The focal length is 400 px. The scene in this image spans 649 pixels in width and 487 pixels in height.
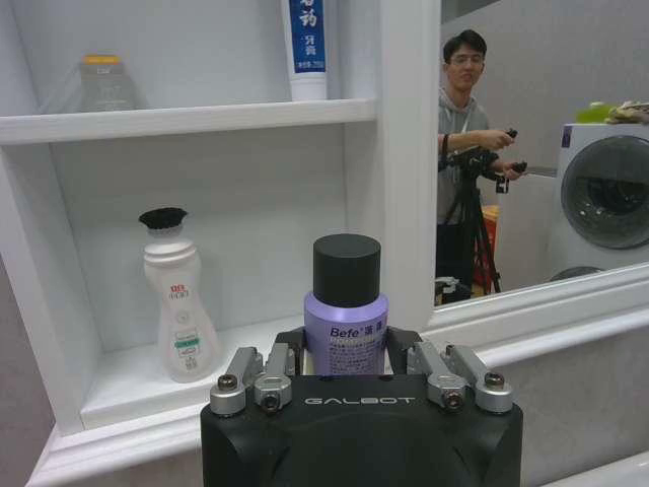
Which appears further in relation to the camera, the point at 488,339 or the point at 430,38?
the point at 488,339

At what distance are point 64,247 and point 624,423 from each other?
0.904 metres

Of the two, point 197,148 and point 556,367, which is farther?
point 556,367

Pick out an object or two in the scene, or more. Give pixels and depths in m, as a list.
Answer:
- purple bottle (345,316): 0.182 m
- white bottle (177,305): 0.323 m
- small jar (104,83): 0.312 m

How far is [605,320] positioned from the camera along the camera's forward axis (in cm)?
45.2

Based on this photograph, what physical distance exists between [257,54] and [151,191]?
0.160 meters

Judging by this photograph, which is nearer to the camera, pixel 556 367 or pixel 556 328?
pixel 556 328

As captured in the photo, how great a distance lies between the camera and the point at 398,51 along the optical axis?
0.297 meters

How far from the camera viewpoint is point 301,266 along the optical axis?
1.448ft

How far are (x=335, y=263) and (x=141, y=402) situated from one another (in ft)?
0.823

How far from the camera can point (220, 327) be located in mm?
430

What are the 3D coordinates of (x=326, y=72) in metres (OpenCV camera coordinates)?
(0.000, -0.153, 0.347)

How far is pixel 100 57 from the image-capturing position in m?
0.307

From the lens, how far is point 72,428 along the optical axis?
0.318 metres

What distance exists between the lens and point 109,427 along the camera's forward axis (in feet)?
1.065

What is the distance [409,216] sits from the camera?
1.099 feet

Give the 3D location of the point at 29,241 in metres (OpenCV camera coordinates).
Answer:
(-0.205, -0.004, 0.275)

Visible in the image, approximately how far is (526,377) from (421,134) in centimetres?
46.3
